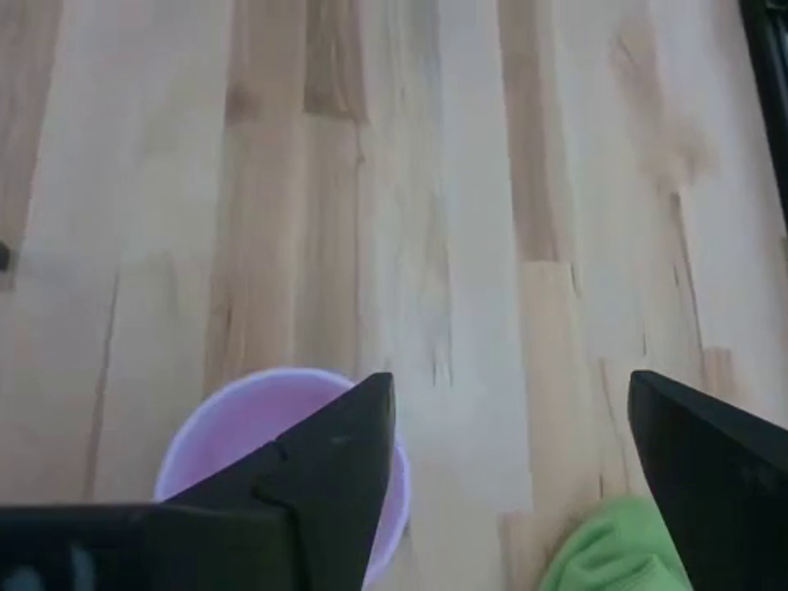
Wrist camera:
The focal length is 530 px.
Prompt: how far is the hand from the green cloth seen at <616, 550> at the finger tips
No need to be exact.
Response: ~21 cm

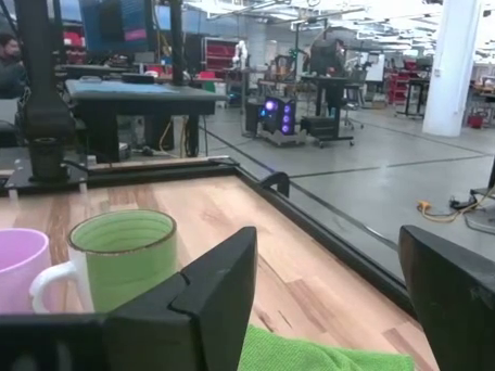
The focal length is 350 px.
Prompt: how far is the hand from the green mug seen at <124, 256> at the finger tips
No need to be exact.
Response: ~22 cm

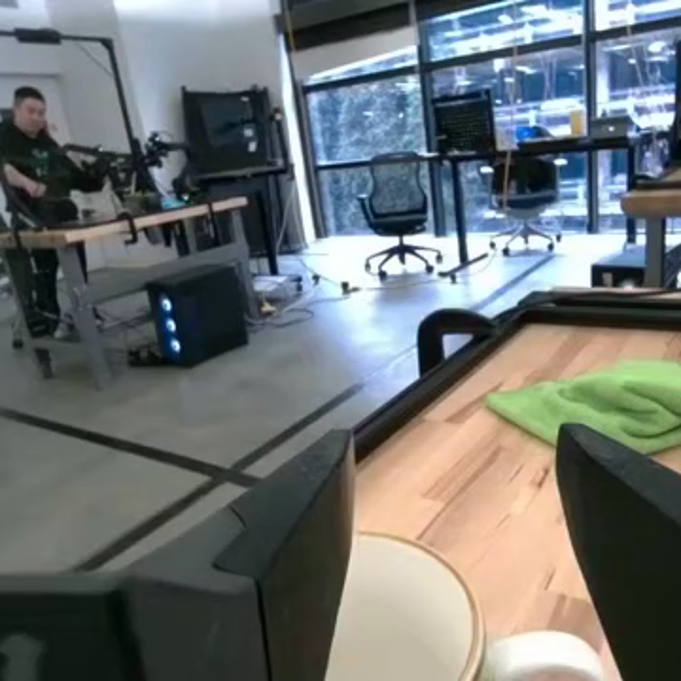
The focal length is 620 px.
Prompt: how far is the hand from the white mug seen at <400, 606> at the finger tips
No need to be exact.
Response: ~10 cm

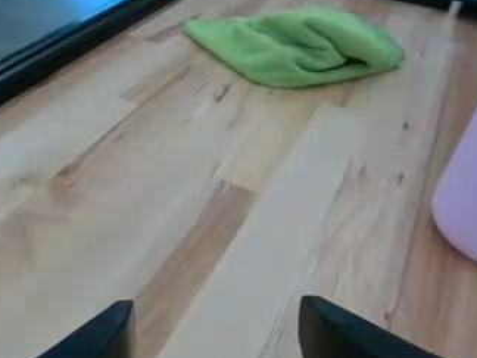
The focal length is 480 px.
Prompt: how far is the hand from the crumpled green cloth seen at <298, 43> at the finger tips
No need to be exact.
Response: ~38 cm

